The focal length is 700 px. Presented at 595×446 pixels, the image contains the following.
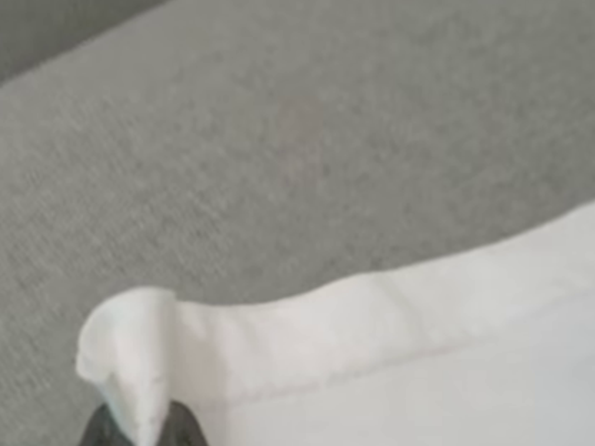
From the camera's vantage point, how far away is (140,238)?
5.88 inches

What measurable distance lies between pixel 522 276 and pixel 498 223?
0.049 ft

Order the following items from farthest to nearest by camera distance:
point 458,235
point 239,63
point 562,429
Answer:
point 239,63 → point 458,235 → point 562,429

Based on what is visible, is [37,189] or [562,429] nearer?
[562,429]

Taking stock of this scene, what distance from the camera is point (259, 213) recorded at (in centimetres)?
15.6

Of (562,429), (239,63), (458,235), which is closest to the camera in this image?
(562,429)

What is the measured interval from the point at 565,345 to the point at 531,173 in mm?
44

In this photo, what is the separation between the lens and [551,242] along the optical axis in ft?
0.508

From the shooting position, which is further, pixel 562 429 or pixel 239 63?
pixel 239 63

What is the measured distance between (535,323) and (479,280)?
0.013m

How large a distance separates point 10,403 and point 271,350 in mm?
51

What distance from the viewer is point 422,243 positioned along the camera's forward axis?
15.4cm

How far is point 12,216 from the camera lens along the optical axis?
0.495 feet

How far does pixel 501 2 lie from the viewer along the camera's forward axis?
20.4 centimetres

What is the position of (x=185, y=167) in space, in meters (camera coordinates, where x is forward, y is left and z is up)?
(0.163, 0.025, 0.012)

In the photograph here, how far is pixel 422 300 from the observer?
0.466 ft

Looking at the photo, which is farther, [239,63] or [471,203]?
[239,63]

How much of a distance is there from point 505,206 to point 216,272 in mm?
62

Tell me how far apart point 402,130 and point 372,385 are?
2.63 inches

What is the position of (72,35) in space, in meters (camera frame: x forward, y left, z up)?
(0.309, 0.097, 0.081)

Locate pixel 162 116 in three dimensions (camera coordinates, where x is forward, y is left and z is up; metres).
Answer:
(0.173, 0.032, 0.026)

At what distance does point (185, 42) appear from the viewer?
0.630 ft

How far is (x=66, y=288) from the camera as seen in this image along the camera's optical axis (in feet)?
0.460
